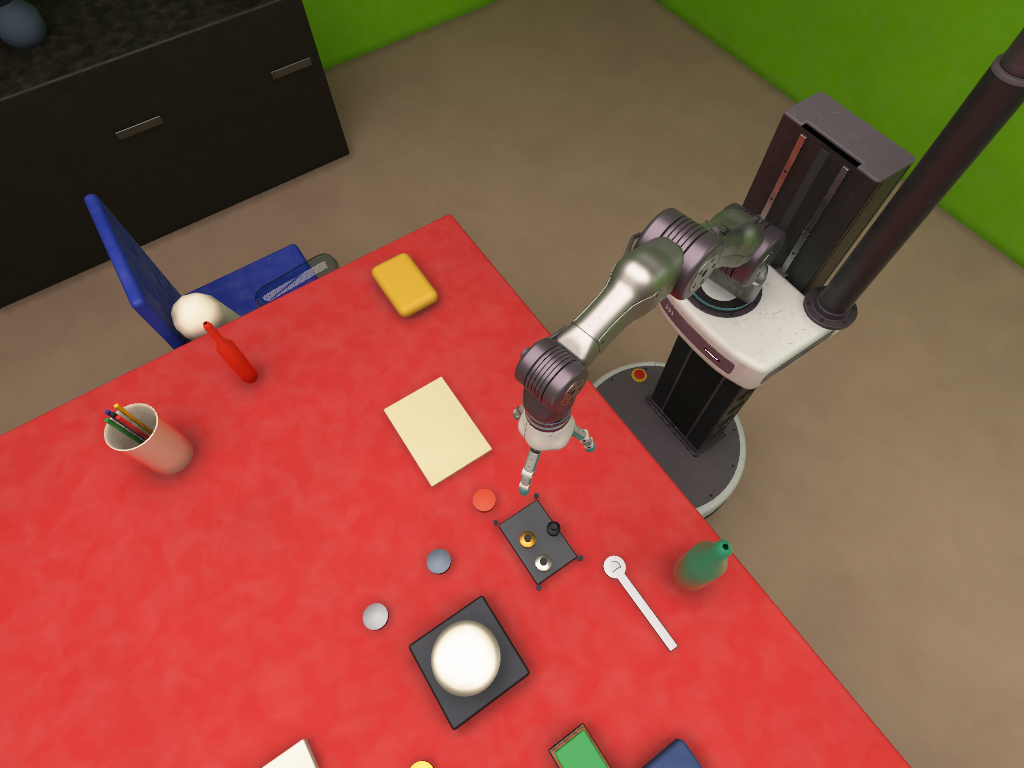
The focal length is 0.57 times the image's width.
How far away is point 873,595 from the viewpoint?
177.0 cm

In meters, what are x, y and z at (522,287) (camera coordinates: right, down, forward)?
(0.041, -0.377, 2.322)

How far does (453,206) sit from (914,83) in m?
1.886

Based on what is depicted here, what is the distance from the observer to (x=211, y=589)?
107.2 cm

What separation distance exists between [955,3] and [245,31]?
2.486 metres

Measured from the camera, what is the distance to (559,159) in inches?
104.37

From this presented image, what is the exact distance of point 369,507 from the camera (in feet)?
3.739

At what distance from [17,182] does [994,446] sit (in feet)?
11.183

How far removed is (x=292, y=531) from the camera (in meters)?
1.120

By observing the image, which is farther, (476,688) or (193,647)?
(193,647)

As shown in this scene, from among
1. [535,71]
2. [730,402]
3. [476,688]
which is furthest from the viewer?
[535,71]

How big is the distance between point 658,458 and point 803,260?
2.704 ft

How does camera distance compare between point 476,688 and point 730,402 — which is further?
point 730,402

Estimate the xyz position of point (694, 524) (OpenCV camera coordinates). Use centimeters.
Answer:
(34.3, 26.4, 111.6)

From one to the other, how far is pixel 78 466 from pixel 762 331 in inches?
52.46

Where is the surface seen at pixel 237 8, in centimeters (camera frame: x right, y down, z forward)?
(-93.5, -128.0, 202.3)

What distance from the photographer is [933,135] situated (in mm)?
2366

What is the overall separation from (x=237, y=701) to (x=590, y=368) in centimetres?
149.5

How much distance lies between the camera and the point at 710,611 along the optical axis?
3.424ft

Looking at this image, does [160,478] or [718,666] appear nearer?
[718,666]

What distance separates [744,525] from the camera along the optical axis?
1.873 m

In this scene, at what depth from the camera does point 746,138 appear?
8.852 ft

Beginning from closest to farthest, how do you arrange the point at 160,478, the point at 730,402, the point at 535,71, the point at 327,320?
the point at 160,478 → the point at 327,320 → the point at 730,402 → the point at 535,71
